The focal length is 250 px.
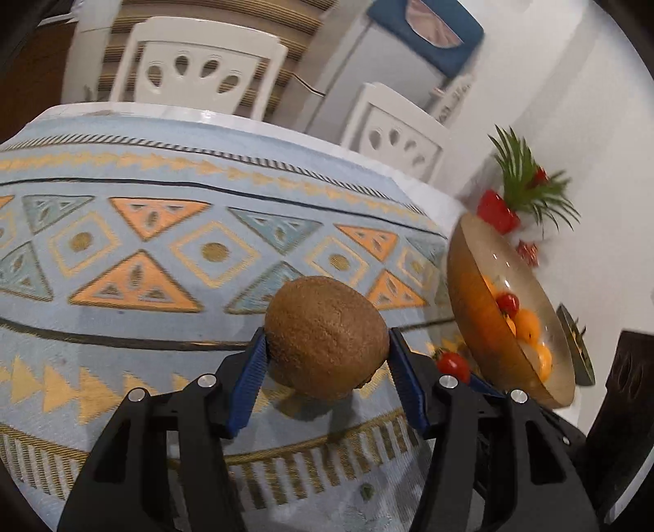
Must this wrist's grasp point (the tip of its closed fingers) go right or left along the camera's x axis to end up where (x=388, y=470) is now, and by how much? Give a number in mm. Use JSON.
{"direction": "right", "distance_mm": 37}

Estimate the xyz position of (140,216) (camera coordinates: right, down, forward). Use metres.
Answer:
(-0.132, -0.038, 0.140)

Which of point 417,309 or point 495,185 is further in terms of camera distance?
point 495,185

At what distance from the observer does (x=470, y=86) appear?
0.628m

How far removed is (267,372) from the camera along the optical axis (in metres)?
0.125

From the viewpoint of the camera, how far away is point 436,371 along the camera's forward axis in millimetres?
86

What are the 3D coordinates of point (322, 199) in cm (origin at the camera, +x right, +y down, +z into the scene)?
(-0.5, -7.3, 25.7)

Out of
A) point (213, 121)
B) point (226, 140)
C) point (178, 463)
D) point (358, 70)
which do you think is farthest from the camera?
point (358, 70)

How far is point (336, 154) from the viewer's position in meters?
0.423

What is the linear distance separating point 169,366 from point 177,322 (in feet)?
0.084

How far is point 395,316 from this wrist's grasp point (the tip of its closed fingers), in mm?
94

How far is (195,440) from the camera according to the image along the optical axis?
0.161 feet

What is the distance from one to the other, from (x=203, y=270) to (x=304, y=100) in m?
1.045

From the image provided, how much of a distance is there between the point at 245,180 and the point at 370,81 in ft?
3.213

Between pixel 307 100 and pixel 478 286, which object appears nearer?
pixel 478 286

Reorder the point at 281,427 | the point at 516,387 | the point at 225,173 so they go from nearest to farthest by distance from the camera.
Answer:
the point at 281,427 < the point at 516,387 < the point at 225,173

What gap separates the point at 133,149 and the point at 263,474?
0.277 meters

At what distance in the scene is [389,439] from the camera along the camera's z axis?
0.424 ft

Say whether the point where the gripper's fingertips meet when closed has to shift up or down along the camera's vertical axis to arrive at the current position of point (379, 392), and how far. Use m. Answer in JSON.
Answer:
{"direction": "down", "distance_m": 0.046}

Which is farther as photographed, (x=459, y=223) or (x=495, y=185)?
(x=495, y=185)

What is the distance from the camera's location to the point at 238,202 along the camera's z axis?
0.195 m

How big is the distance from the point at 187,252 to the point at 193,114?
30.2 centimetres

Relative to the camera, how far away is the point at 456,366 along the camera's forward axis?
139 mm

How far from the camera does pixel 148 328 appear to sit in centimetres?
10.6

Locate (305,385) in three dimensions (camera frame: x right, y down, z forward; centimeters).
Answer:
(-0.9, 5.0, 10.1)

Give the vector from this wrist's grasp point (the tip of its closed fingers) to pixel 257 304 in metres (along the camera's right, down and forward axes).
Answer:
(-0.043, -0.013, 0.020)

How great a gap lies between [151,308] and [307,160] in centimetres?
28.5
